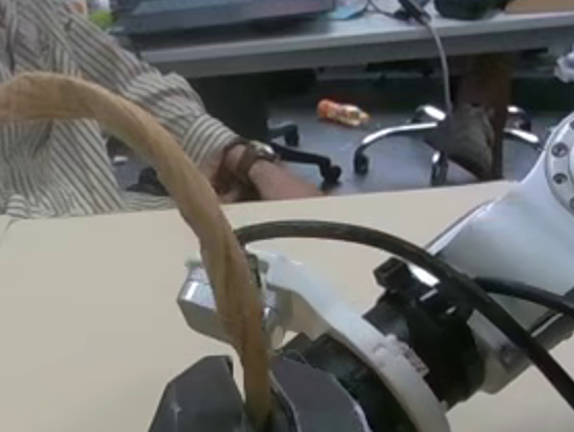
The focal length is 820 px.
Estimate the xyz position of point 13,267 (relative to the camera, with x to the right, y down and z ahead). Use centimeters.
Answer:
(-21.9, 4.0, 63.6)

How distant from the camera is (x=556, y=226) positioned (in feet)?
1.096

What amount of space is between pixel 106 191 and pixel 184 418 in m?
1.182

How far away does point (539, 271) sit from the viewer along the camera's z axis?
12.85 inches

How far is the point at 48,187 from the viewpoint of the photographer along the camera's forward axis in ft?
3.835

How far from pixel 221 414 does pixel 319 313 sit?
229 millimetres

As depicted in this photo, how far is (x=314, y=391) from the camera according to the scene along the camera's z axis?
0.081 m

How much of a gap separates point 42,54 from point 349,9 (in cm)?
54.3

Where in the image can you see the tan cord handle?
(40,98)

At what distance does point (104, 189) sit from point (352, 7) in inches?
21.10

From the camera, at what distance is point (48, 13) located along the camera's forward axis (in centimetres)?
120.8

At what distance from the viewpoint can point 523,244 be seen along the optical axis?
0.333m

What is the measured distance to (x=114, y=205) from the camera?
4.035 feet

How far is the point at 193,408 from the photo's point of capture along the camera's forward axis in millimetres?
78

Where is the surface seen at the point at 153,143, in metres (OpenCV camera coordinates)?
(-0.013, -0.007, 0.080)
